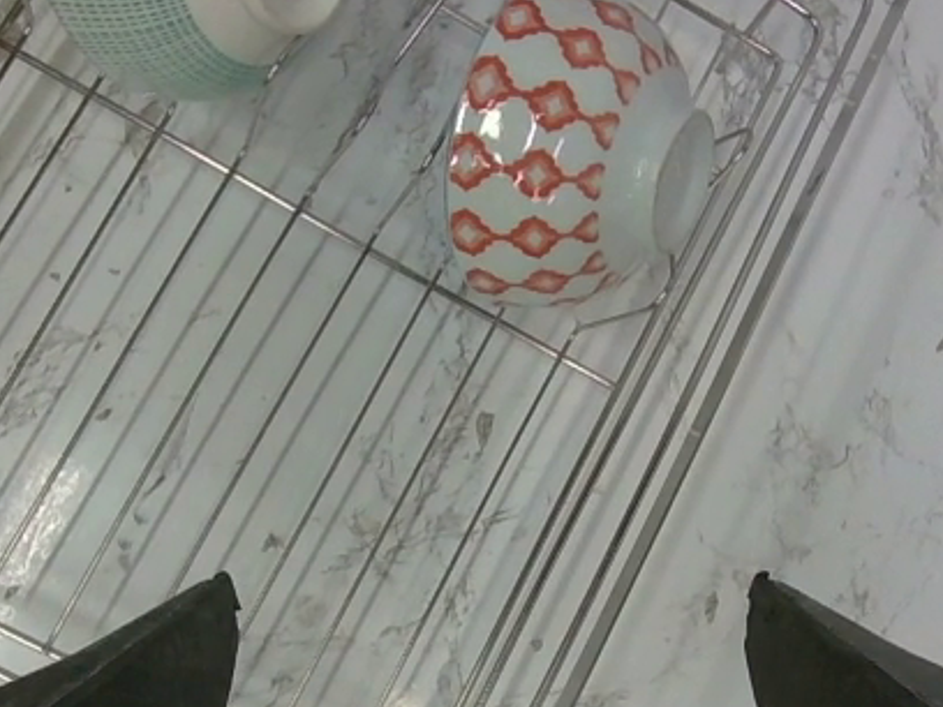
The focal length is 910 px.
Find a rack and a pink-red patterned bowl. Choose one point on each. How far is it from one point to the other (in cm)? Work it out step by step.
Rack: pixel (112, 350), depth ~ 36.6 cm
Pink-red patterned bowl: pixel (583, 144), depth ~ 27.7 cm
Offset across the image ~ 19.0 cm
Depth offset = 36.6 - 27.7 = 8.9 cm
Straight-line distance = sqrt(offset across the image**2 + depth offset**2) = sqrt(19.0**2 + 8.9**2) = 21.0 cm
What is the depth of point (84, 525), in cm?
36.0
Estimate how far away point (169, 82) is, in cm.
30.6
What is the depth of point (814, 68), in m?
0.43
